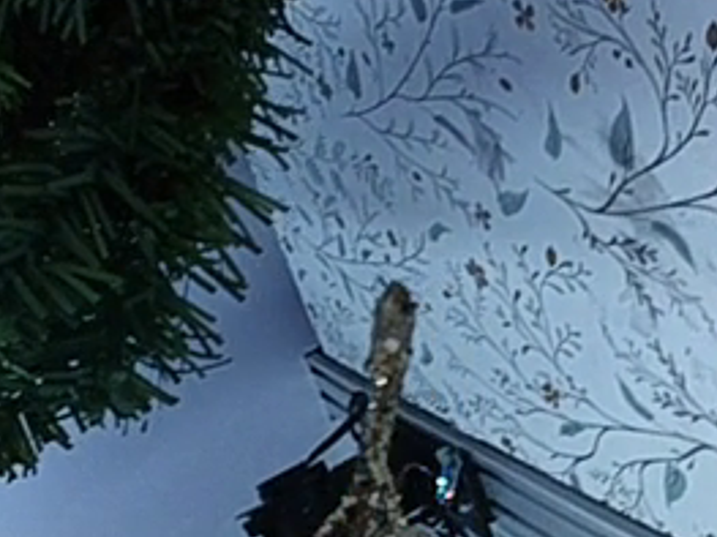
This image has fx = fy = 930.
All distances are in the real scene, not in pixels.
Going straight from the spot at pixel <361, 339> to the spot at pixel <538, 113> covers 15 in.
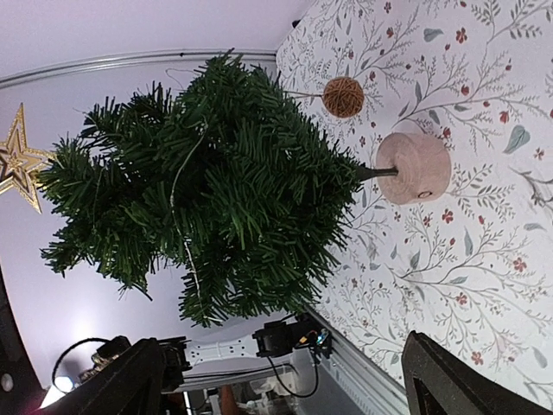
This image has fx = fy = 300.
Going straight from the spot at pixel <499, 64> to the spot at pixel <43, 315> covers 46 in.
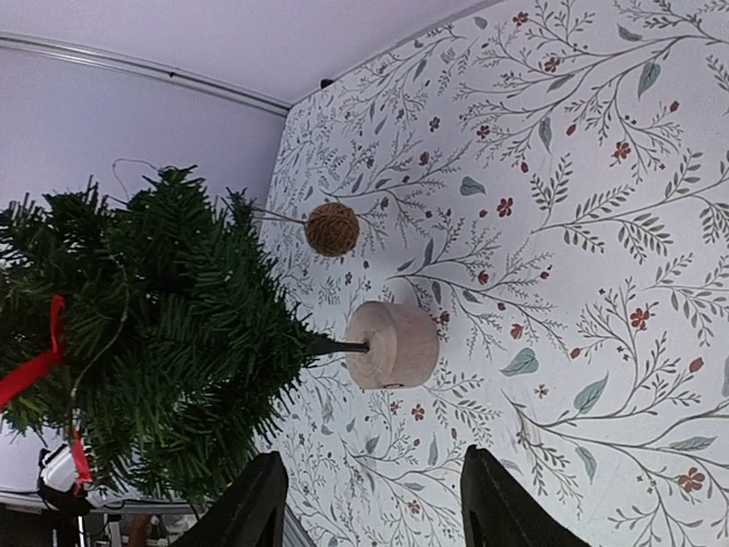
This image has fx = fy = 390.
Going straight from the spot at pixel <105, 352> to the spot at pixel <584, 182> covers 12 in.
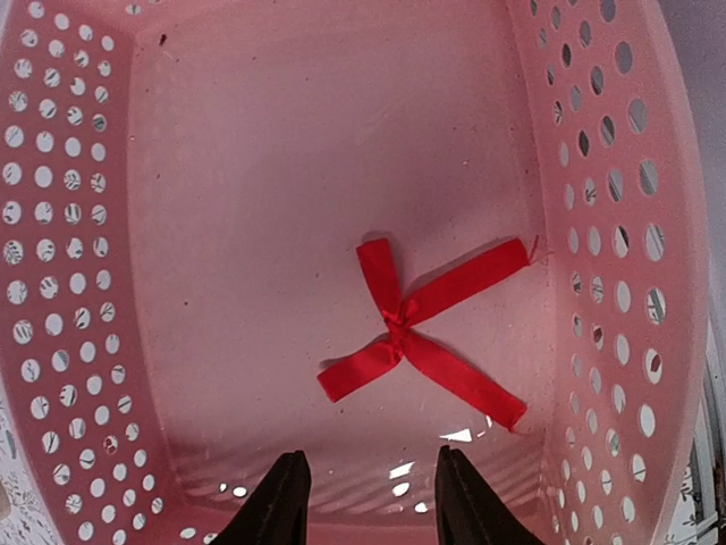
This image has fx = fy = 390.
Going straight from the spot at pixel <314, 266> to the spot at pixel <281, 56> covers 4 in.
